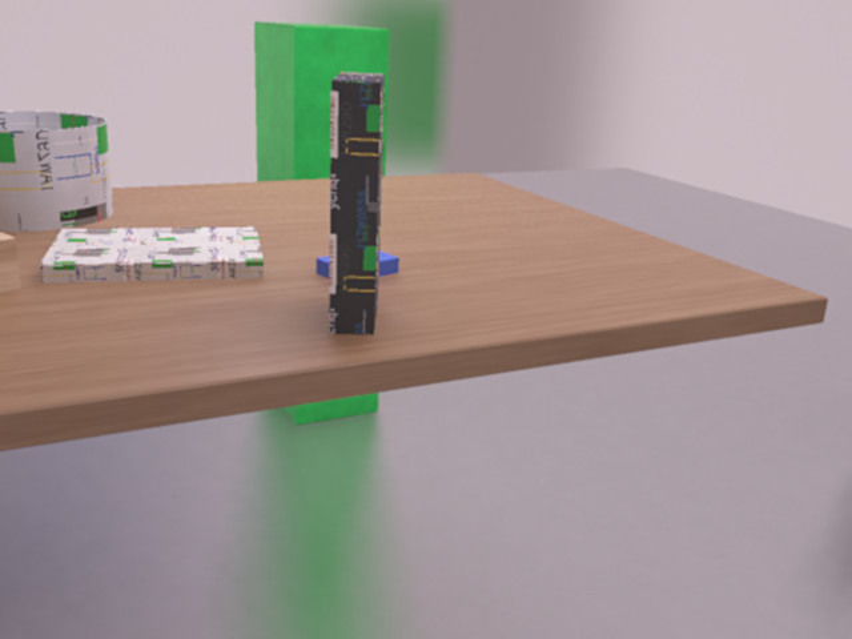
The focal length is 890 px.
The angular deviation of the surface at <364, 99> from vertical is 0°.
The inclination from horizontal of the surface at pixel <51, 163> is 90°.
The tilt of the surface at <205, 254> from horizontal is 1°.
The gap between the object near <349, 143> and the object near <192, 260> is 103 mm.
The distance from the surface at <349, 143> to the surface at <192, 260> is 267 mm.
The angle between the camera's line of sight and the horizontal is 19°.
